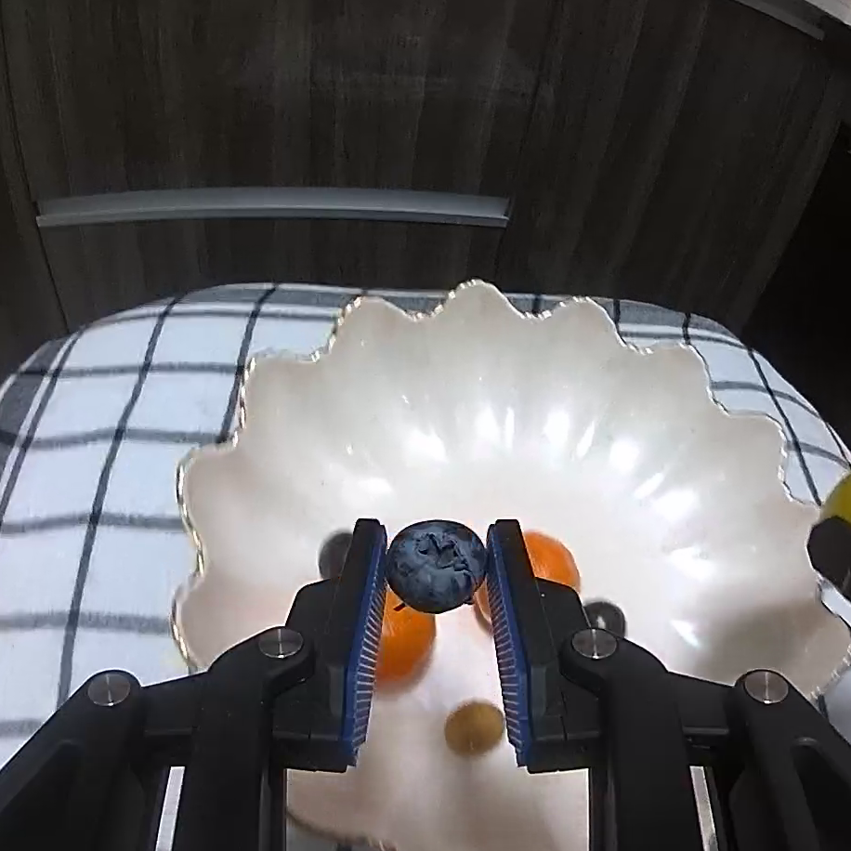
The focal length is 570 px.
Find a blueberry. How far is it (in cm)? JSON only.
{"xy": [434, 562], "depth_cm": 11.3}
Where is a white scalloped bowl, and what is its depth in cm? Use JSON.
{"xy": [476, 411], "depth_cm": 30.7}
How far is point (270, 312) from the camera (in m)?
0.369
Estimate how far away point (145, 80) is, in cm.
47.5
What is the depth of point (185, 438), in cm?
28.8
